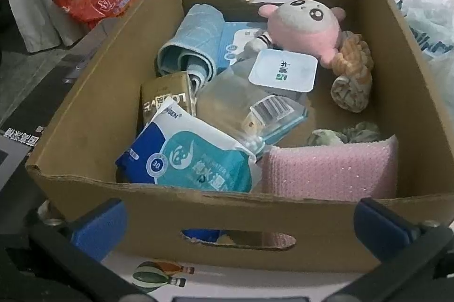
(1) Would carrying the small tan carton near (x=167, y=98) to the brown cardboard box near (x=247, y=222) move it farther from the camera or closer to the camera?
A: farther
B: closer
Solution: B
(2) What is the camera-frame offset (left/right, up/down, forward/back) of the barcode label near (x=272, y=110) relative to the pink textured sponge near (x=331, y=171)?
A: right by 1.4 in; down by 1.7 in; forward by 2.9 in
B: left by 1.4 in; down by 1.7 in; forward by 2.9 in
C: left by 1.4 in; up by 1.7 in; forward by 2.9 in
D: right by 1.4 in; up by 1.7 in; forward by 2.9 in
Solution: C
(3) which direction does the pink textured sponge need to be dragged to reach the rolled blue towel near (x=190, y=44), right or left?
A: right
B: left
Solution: B
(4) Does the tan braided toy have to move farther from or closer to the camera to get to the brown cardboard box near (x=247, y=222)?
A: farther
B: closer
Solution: B
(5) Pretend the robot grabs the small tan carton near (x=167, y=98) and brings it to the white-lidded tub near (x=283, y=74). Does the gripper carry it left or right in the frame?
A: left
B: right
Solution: B
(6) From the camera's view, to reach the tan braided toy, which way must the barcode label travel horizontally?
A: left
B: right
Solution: B
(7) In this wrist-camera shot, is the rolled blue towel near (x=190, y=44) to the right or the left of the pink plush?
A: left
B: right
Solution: A
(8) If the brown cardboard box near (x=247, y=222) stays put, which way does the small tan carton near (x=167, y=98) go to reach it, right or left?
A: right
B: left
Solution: A
